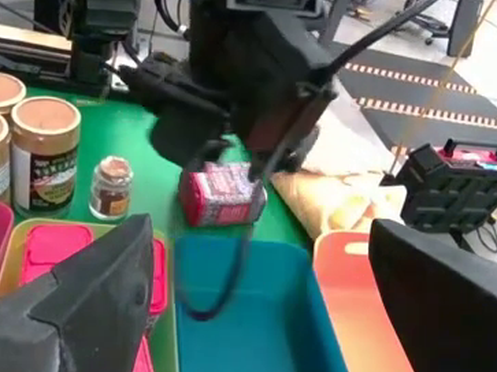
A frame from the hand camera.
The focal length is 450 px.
fingertips → the teal tray at (240, 320) (millimeters): 331
